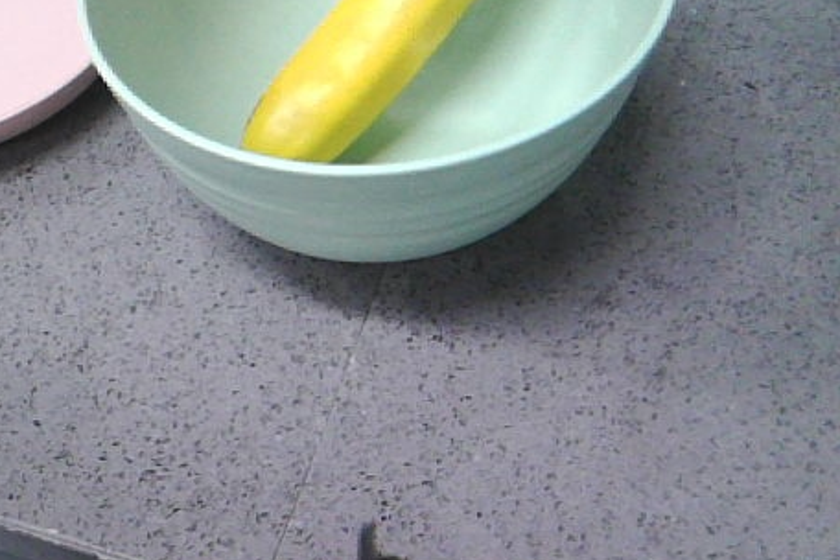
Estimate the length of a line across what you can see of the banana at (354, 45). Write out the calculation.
True size ≈ 3.9 cm
Edge pixels: (325, 21), (406, 87)
Size in the image = √((406 - 325)² + (87 - 21)²) = 104 px
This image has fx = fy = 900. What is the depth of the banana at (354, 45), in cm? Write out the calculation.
Distance from the camera = focal length · true size / size in the image = 900 · 3.9 / 104 = 33.8 cm
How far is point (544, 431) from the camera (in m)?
0.315
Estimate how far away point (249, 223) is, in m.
0.304
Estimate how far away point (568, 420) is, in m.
0.316
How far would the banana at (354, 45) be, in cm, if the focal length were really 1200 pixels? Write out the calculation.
Distance from the camera = focal length · true size / size in the image = 1200 · 3.9 / 104 = 45.0 cm
